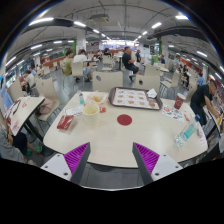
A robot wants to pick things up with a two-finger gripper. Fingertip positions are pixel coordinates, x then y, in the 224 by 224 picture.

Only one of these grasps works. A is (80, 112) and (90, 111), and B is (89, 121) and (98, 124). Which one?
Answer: A

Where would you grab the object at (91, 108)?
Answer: [[82, 117], [100, 116]]

